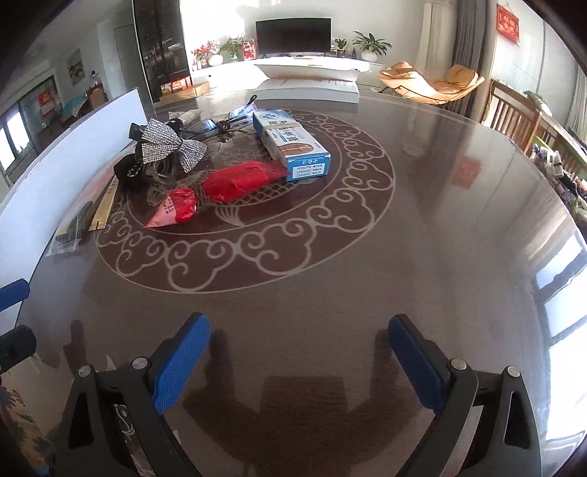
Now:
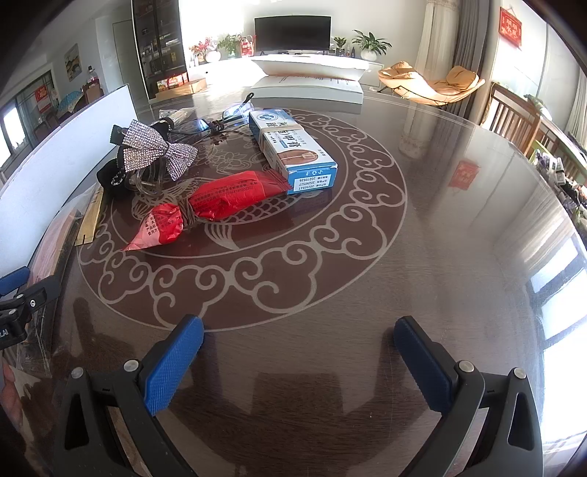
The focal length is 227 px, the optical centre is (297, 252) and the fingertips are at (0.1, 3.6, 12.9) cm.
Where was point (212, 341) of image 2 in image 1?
[222, 305]
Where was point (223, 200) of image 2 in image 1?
[232, 184]
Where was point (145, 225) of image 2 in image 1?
[164, 205]
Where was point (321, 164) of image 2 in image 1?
[316, 155]
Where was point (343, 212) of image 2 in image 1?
[336, 195]
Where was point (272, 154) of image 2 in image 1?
[273, 148]
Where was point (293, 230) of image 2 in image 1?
[292, 210]
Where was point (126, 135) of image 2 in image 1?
[145, 131]
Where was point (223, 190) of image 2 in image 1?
[231, 176]
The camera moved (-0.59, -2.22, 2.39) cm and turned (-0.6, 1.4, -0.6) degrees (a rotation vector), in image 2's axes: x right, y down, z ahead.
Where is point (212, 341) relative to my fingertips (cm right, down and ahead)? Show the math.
Same point in image 1: (222, 305)
Lens distortion: too large to triangulate
Estimated depth ≈ 12.1 cm
Right of the camera ≈ -5.0 cm
Down from the camera ≈ 5.3 cm
Offset = (right, down, depth) − fingertips = (-5.0, 5.3, 12.1) − (0.1, 3.6, 12.9) = (-5.1, 1.7, -0.8) cm
If I closed now, would that point be between the fingertips? no
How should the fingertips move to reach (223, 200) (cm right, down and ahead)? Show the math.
Same point in image 1: (232, 184)
Lens distortion: too large to triangulate
Estimated depth ≈ 15.5 cm
Right of the camera ≈ -5.3 cm
Down from the camera ≈ -3.7 cm
Offset = (right, down, depth) − fingertips = (-5.3, -3.7, 15.5) − (0.1, 3.6, 12.9) = (-5.4, -7.3, 2.6) cm
If I closed now, would that point be between the fingertips? no
